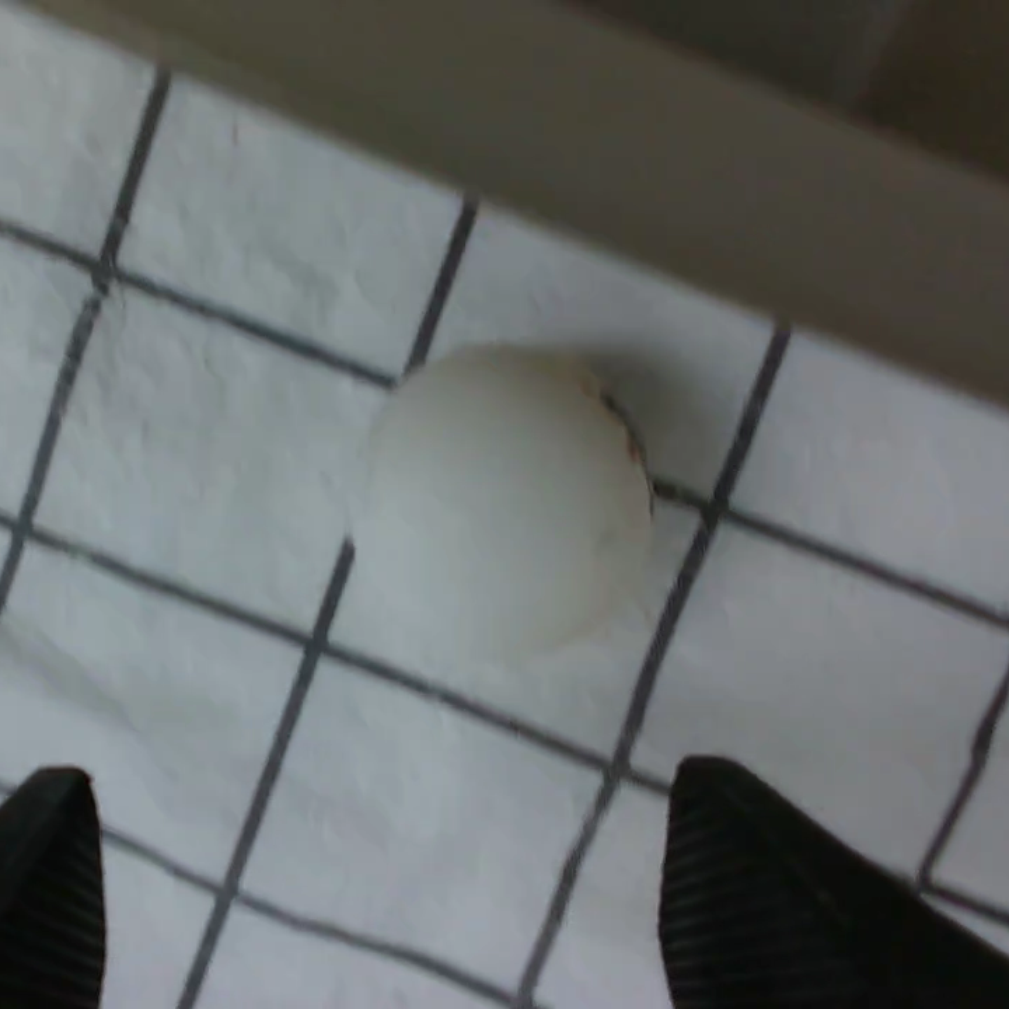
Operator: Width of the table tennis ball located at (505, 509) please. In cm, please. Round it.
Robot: Probably around 4 centimeters.
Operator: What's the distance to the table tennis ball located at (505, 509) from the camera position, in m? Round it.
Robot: About 0.15 meters from the camera.
